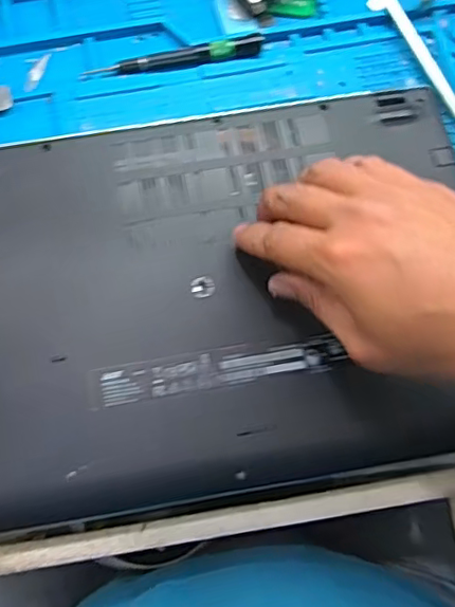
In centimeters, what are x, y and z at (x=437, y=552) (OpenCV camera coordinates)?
(17.3, 20.5, 57.0)

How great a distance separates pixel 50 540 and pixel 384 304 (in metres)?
0.256

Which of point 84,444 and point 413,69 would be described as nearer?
point 84,444

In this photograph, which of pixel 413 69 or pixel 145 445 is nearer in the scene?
pixel 145 445

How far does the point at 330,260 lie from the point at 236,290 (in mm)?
105

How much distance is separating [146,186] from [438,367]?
0.204m

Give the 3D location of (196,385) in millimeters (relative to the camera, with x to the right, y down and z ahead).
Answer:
(-20, 46, 361)

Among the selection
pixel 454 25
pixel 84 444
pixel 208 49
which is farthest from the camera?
pixel 454 25

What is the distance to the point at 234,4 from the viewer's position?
1.421ft

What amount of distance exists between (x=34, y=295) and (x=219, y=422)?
0.440 feet

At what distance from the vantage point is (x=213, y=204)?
1.260 feet

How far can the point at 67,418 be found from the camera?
0.348 m

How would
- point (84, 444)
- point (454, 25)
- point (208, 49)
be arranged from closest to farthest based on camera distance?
point (84, 444) → point (208, 49) → point (454, 25)

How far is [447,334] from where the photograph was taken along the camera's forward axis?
0.885ft

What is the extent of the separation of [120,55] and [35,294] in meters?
0.192

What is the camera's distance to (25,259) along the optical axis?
36.0cm

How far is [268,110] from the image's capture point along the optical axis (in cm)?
40.1

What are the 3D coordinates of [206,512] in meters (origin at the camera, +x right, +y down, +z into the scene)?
(-0.016, 0.127, 0.396)

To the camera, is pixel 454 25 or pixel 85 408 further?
pixel 454 25

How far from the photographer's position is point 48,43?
1.340 ft

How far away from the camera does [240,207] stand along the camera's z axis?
1.264 feet

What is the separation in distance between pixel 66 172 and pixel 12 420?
157 millimetres

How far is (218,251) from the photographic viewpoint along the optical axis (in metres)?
0.379
